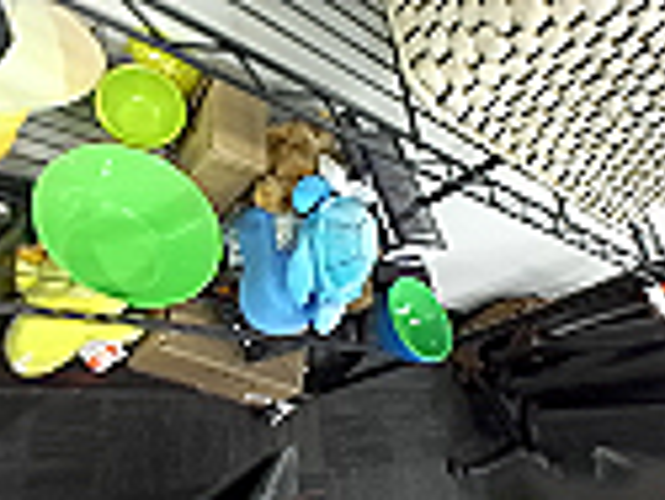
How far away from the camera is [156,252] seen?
642mm

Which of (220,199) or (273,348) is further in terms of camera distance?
(273,348)

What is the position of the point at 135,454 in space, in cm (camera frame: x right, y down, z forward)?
(-43.7, 45.7, 106.8)

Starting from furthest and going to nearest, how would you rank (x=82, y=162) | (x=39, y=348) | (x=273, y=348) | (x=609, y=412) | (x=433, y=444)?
1. (x=433, y=444)
2. (x=609, y=412)
3. (x=273, y=348)
4. (x=39, y=348)
5. (x=82, y=162)

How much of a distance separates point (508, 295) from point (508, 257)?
0.376 metres

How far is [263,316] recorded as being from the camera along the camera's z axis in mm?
672

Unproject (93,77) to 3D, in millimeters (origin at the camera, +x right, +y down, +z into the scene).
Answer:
(-310, -225, 640)

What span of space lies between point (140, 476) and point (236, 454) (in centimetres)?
24.3

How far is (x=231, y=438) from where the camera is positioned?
123.0cm

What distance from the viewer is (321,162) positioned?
2.207 ft

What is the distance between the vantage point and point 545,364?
1.594 metres

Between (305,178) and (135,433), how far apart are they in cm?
77.5

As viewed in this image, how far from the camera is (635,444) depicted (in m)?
1.313

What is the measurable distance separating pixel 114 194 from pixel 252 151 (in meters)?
0.182

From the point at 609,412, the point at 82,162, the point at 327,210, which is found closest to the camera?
the point at 82,162

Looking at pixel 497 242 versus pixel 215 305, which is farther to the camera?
pixel 497 242

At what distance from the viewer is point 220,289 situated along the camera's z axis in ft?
3.105

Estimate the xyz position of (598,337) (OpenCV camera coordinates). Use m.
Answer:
(0.849, 0.280, 1.471)

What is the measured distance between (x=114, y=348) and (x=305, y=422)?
681mm

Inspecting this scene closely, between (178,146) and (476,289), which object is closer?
(178,146)

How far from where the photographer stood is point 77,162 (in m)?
0.550

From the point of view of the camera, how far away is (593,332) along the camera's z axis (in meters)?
1.481

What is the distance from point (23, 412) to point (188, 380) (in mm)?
332
